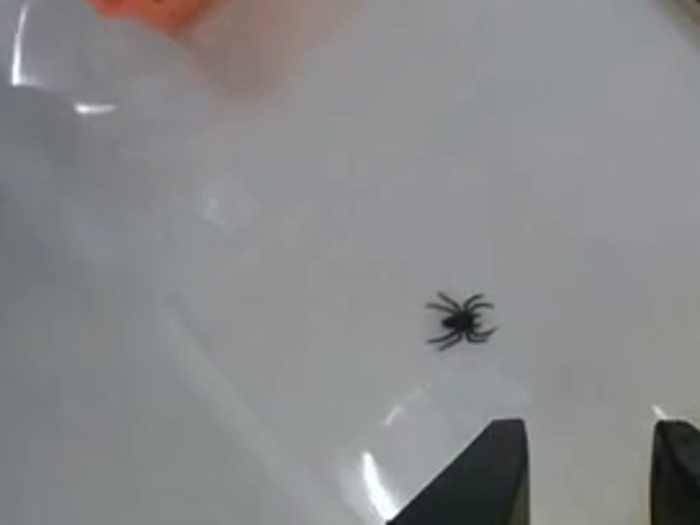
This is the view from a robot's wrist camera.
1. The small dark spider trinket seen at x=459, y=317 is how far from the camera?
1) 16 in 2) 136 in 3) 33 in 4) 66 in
1)
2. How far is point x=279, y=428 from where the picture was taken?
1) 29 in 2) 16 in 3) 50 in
2)
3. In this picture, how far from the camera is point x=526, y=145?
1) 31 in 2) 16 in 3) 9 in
2)
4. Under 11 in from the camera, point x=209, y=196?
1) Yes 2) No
2)
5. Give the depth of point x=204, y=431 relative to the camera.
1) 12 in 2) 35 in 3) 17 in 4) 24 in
3)
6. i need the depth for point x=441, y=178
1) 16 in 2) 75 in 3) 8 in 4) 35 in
1)
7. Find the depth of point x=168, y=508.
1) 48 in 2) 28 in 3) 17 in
3)
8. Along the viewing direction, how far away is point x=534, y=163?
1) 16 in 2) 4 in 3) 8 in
1)
